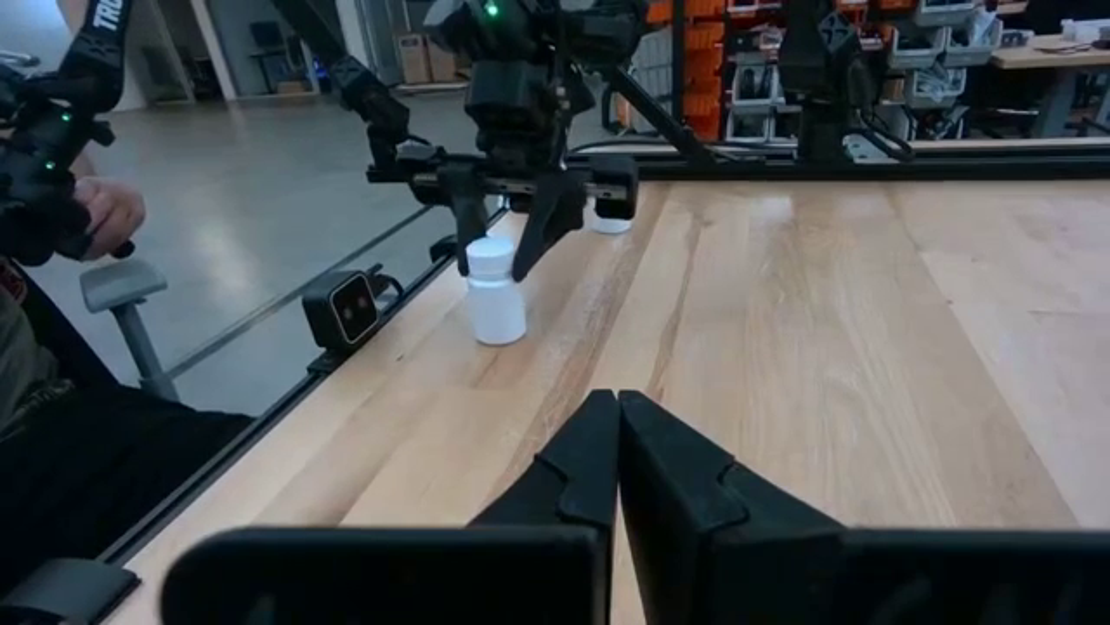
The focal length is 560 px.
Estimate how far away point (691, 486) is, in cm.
6.7
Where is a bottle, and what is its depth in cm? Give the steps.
Position in the image: (495, 297)
Endpoints: (484, 239), (503, 345)
Size in pixels = √((503 - 484)² + (345 - 239)²) = 108 px
Real size ≈ 7.8 cm
Distance from the camera = focal length × real size / size in pixels = 560 × 7.8 / 108 = 40.4 cm
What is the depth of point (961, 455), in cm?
28.1
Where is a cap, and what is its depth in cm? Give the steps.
Position in the image: (491, 250)
Endpoints: (467, 256), (512, 256)
Size in pixels = 512 - 467 = 45 px
Real size ≈ 3.1 cm
Distance from the camera = focal length × real size / size in pixels = 560 × 3.1 / 45 = 38.6 cm
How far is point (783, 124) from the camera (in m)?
2.139
